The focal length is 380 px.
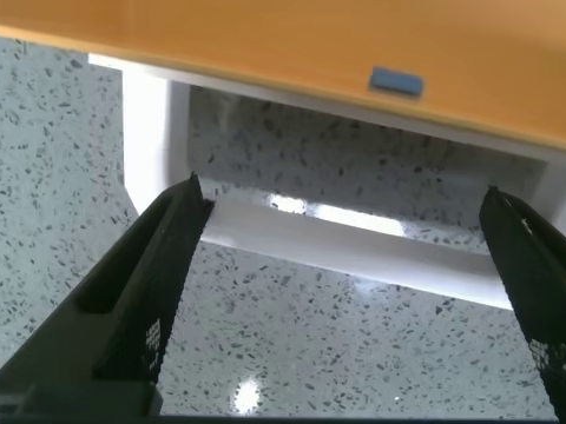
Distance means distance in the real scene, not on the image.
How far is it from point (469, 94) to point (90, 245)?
0.579ft

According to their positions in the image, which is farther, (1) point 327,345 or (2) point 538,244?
(1) point 327,345

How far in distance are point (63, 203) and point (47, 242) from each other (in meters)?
0.02

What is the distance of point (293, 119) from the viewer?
0.15 m

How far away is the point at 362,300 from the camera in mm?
172

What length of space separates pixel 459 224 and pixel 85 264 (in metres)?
0.17

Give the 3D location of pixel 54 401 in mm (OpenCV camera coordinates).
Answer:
(-37, 31, 64)

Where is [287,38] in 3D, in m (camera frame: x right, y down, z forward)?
(0.002, -0.062, 0.137)

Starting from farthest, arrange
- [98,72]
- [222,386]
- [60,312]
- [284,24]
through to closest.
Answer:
[222,386] → [98,72] → [284,24] → [60,312]

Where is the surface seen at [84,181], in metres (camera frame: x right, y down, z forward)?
(-0.087, -0.013, 0.175)

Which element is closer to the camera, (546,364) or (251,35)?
(546,364)

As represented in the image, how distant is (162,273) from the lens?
0.09 meters

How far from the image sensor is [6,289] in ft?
0.68

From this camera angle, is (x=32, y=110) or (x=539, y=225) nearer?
(x=539, y=225)

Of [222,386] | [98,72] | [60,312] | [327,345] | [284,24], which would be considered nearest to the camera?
[60,312]

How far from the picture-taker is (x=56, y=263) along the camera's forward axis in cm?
19.5

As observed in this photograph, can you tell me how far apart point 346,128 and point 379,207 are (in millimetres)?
35

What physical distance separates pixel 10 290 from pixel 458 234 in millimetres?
221

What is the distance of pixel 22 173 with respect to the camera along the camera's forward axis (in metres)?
0.18

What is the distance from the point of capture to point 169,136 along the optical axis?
0.396 feet

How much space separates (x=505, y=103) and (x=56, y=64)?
0.563 feet

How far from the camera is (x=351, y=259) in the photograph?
0.400 ft

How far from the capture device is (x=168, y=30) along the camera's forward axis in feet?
0.47
